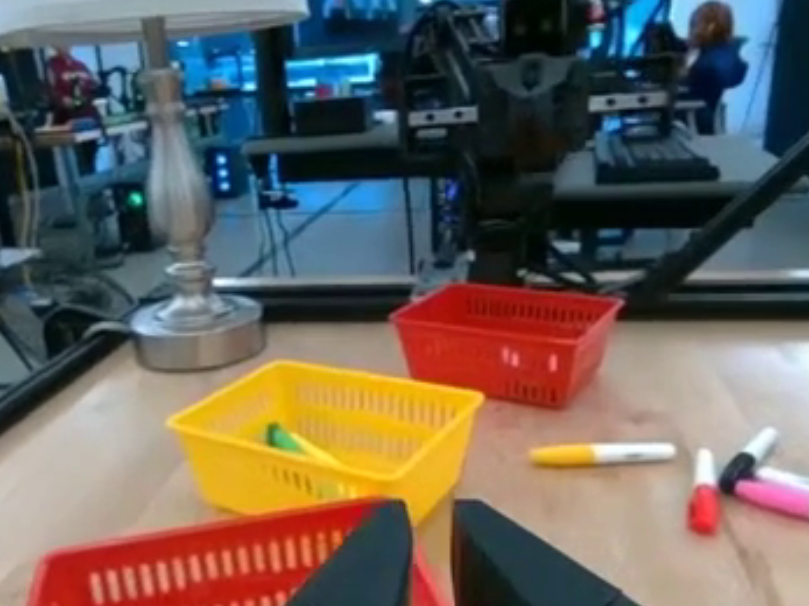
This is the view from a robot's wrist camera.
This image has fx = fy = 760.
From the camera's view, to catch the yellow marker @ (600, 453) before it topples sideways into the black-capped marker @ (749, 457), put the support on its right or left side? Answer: Right
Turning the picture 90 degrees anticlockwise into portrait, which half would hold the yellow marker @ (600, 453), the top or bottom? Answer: Top
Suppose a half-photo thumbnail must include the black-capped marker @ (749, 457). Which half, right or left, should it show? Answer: Right
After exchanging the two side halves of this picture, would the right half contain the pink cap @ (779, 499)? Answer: No
